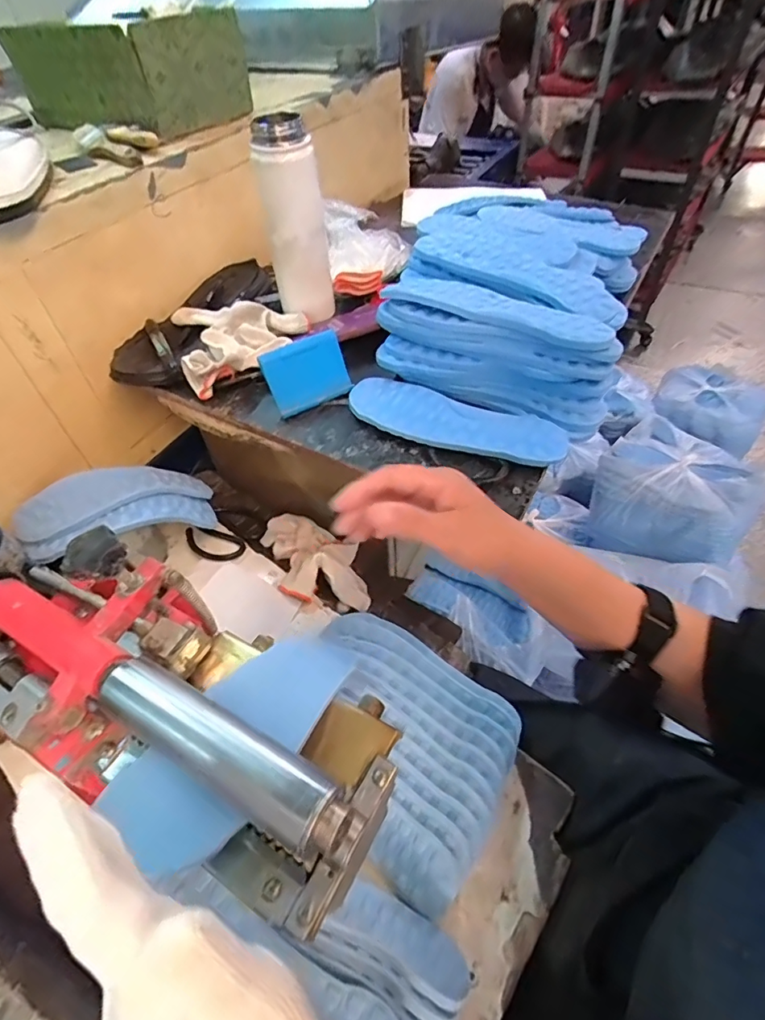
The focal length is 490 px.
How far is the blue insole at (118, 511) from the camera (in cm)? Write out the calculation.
Opposite edges: (11, 532), (212, 490)
Physical size ≈ 25.8 cm
Apparent size = √((212 − 11)² + (532 − 490)²) = 205 px
Depth = focal length × physical size / apparent size = 490 × 25.8 / 205 = 61.7 cm
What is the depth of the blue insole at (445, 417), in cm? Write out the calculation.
Opposite edges: (348, 397), (566, 454)
Physical size ≈ 24.8 cm
Apparent size = √((566 − 348)² + (454 − 397)²) = 225 px
Depth = focal length × physical size / apparent size = 490 × 24.8 / 225 = 54.0 cm
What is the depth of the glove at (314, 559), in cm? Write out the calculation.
Opposite edges: (261, 541), (367, 587)
Physical size ≈ 15.5 cm
Apparent size = √((367 − 261)² + (587 − 541)²) = 116 px
Depth = focal length × physical size / apparent size = 490 × 15.5 / 116 = 65.5 cm
